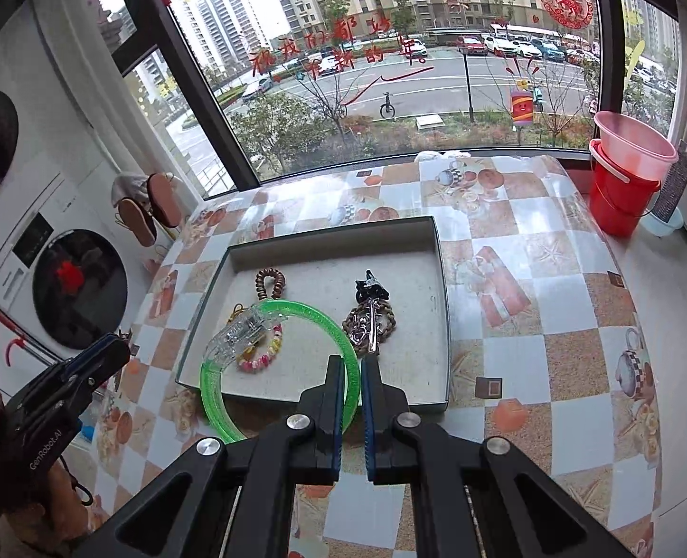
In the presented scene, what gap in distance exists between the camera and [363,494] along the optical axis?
197mm

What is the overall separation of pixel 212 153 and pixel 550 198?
1.520 m

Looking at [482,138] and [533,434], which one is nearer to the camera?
[533,434]

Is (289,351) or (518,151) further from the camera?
(518,151)

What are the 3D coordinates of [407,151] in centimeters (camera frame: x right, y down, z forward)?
(27.4, -56.0, 117.0)

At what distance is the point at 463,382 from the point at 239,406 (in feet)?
0.754

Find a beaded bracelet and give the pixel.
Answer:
[263, 359]

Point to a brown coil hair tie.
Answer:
(270,283)

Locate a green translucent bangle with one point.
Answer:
(282, 309)

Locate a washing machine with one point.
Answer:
(73,290)

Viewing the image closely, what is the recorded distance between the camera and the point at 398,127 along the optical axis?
1087mm

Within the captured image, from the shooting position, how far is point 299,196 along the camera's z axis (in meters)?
0.494

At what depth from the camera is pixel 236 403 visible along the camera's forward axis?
283 mm

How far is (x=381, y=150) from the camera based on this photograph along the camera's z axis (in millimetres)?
1191

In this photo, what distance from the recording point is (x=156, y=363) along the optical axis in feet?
1.171

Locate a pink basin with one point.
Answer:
[636, 150]

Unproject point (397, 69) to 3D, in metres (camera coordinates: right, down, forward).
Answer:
(0.195, -0.790, 0.875)

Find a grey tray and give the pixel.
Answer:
(440, 299)

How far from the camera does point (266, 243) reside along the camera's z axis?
0.387 m

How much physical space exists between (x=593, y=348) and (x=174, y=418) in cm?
47.2

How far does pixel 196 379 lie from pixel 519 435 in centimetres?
34.8

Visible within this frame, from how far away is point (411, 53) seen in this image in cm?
81.2

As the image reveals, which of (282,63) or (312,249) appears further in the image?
(282,63)
